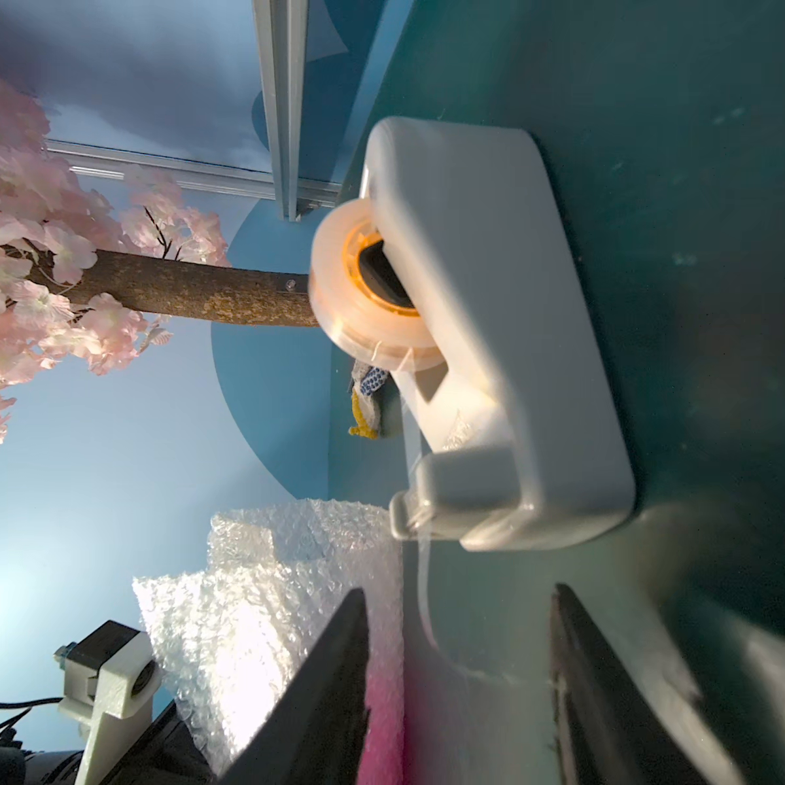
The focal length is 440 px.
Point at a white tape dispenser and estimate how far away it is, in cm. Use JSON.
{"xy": [498, 325], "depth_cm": 10.0}
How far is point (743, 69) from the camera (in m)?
0.077
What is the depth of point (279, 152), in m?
0.475
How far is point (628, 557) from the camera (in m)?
0.098
